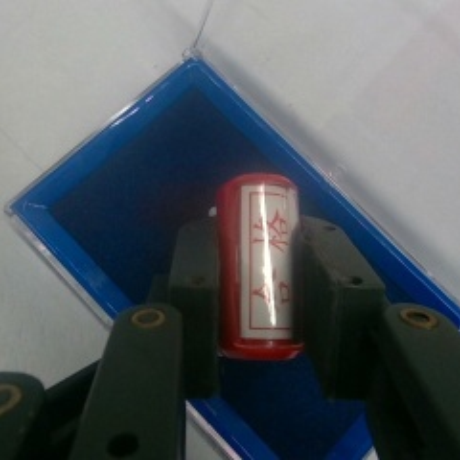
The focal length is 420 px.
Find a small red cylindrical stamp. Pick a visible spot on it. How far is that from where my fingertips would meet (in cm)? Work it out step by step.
Where the fingertips would meet: pixel (252, 253), depth ≈ 11.2 cm
Small red cylindrical stamp: pixel (257, 206), depth ≈ 9.7 cm
Ahead = object depth - fingertip depth = 9.7 - 11.2 = -1.5 cm
Right of the fingertips ≈ 0.0 cm
Down from the fingertips ≈ -1.2 cm
Straight-line distance = √(ahead² + right² + down²) = √((-1.5)² + 0.0² + (-1.2)²) = 1.9 cm
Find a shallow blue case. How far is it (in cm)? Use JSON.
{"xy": [100, 213], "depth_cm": 13.6}
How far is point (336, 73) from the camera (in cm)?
17.1
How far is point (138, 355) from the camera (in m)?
0.062
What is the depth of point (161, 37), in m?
0.168
